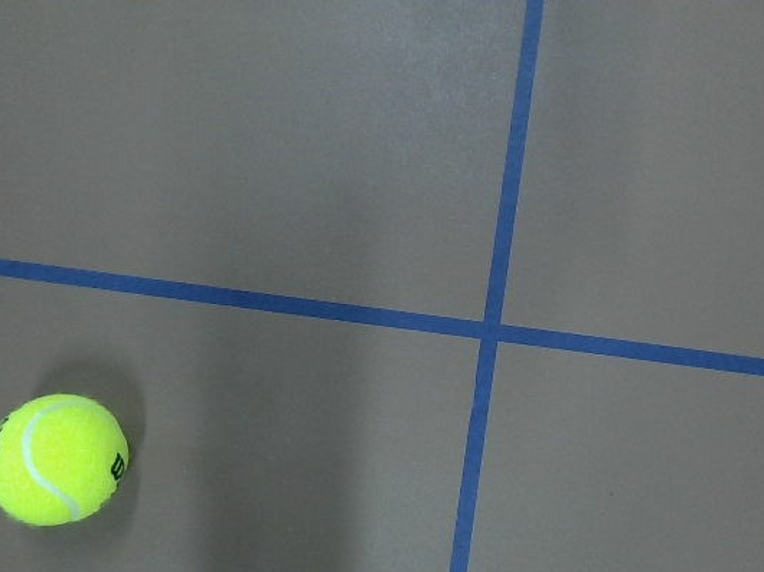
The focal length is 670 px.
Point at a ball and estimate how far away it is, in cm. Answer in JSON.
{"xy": [55, 460], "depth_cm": 32.7}
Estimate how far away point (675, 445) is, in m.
0.386
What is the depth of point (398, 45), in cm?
39.1
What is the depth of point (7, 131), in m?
0.393
